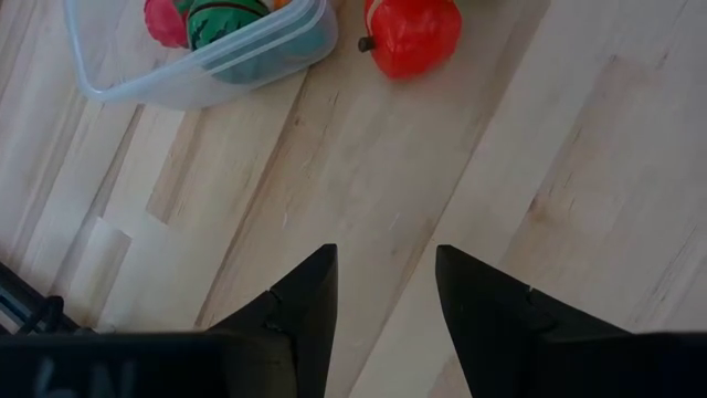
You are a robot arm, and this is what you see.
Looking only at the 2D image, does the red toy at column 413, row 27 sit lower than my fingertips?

no

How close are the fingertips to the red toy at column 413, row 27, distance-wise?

0.164 m

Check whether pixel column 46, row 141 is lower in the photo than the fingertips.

no

